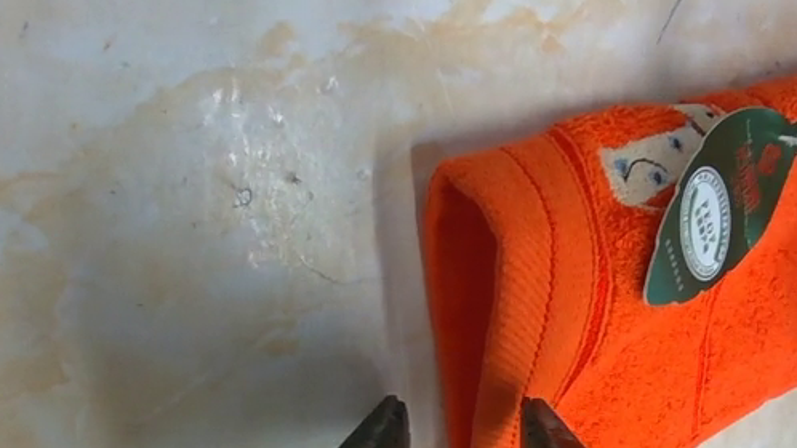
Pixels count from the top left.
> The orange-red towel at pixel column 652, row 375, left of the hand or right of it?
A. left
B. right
B.
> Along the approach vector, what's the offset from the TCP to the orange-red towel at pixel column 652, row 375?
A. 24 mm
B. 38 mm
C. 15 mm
B.
